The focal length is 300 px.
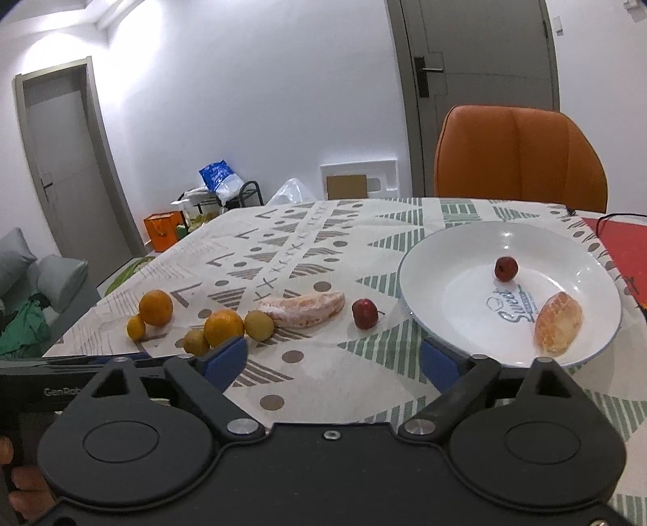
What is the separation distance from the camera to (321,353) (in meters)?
0.240

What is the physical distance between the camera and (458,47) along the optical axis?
115.2 cm

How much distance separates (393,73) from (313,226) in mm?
1363

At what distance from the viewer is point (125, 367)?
0.074m

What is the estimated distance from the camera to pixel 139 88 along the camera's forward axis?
1799 millimetres

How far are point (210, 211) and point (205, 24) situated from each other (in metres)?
1.407

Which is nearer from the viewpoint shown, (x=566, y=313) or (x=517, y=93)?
(x=566, y=313)

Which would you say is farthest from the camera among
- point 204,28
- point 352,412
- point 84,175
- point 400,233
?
point 84,175

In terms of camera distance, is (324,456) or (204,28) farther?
(204,28)

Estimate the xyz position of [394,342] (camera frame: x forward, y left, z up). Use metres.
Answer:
(0.234, -0.049, -0.060)

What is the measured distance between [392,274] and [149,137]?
2592 mm

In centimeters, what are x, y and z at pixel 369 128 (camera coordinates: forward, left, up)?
(156.4, -20.7, 77.7)

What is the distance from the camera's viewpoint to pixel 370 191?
5.670ft

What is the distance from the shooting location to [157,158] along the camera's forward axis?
2118 millimetres

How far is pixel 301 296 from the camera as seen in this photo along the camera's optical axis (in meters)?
0.293

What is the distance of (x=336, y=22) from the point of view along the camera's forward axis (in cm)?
126.1

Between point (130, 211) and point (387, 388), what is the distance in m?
2.942

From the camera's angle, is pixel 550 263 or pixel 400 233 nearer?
pixel 550 263

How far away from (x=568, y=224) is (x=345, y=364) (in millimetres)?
366

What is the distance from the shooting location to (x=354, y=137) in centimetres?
161.5

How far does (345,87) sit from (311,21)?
1.553 feet

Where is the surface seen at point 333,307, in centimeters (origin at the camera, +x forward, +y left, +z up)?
(27.4, 0.0, -3.6)

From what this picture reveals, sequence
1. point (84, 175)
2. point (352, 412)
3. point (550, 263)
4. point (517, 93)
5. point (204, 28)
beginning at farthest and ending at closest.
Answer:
point (84, 175) > point (204, 28) > point (517, 93) > point (550, 263) > point (352, 412)
